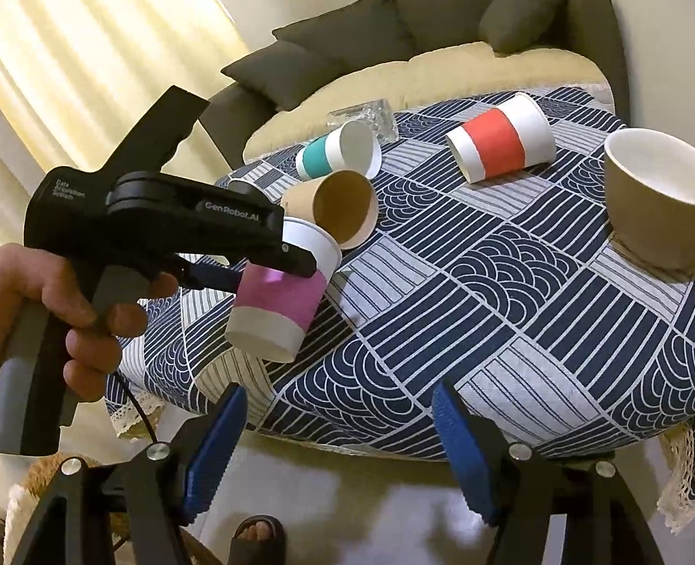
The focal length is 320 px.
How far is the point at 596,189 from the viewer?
0.212 meters

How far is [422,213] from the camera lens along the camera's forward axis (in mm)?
287

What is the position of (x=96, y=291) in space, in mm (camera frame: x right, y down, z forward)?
(-122, 2, 122)

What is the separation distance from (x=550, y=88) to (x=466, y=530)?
735 millimetres

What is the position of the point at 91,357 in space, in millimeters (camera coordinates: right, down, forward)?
(-123, 34, 116)

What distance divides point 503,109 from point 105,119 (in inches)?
46.07

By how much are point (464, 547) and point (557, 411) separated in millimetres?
426

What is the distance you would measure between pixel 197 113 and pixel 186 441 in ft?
0.572

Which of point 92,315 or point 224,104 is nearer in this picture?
point 92,315

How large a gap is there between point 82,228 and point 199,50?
1588 mm

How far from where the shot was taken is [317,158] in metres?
0.362

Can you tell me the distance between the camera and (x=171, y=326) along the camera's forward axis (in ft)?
1.111

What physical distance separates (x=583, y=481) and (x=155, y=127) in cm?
23.5

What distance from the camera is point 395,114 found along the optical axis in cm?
50.2

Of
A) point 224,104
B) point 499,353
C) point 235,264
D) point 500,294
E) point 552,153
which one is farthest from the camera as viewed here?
point 224,104

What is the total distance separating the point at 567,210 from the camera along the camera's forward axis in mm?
212

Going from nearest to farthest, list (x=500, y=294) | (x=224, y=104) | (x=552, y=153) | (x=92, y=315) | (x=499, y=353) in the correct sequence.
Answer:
(x=92, y=315)
(x=499, y=353)
(x=500, y=294)
(x=552, y=153)
(x=224, y=104)

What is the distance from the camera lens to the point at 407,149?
39.1 centimetres

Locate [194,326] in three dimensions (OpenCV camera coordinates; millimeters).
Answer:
(-164, 46, 316)

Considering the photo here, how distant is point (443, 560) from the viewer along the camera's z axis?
36.0 cm

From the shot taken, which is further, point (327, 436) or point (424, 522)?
point (424, 522)

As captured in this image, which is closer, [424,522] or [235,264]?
[235,264]

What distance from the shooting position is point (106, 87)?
740 millimetres
